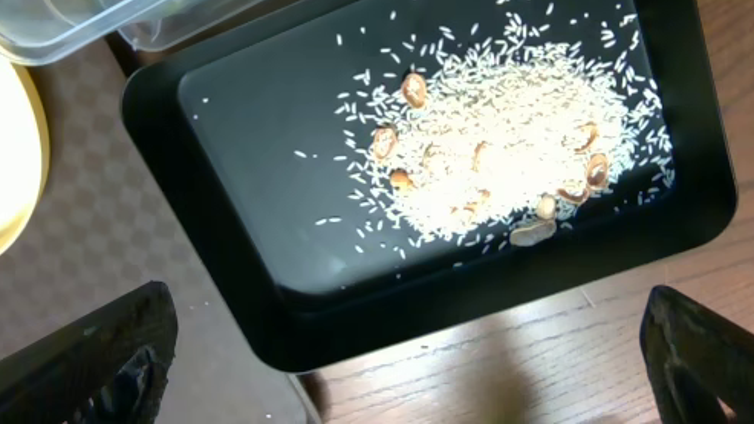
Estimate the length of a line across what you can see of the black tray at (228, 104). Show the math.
Physical size ≈ 27.2 cm
Edge pixels: (190, 238), (703, 42)
Apparent size = √((703 - 190)² + (238 - 42)²) = 549 px
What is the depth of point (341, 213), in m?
0.295
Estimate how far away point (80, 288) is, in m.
0.313
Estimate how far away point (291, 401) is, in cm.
33.5
